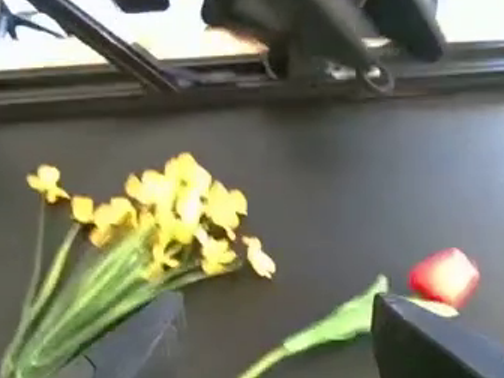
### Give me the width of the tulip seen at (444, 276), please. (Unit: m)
Around 0.04 metres across.

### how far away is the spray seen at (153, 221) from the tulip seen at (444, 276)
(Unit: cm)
Around 19 centimetres, point to point.

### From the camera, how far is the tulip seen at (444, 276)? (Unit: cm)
The tulip seen at (444, 276) sits about 30 centimetres away.

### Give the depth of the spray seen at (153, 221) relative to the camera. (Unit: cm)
34 centimetres, roughly.

